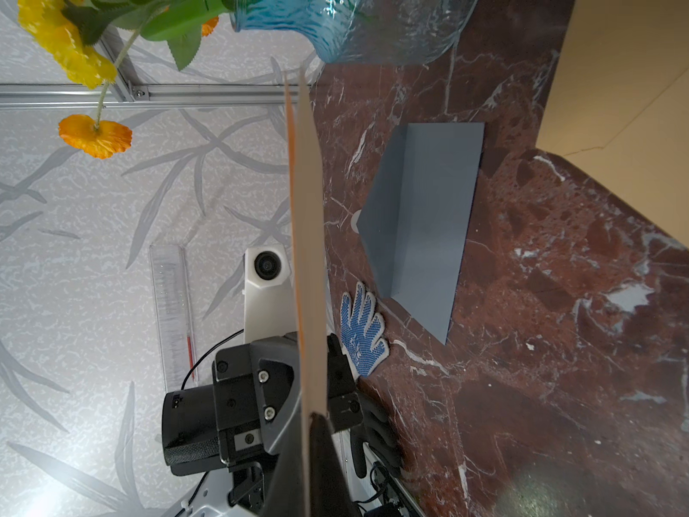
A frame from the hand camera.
range to the envelope located at column 635, row 117 from gripper tips ... 23.1 centimetres.
